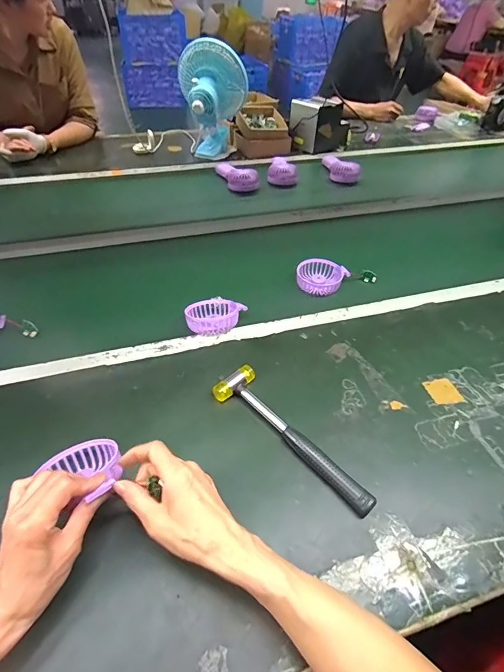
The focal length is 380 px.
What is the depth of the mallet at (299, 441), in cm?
47.9
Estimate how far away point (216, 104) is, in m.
1.079
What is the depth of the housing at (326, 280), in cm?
75.4
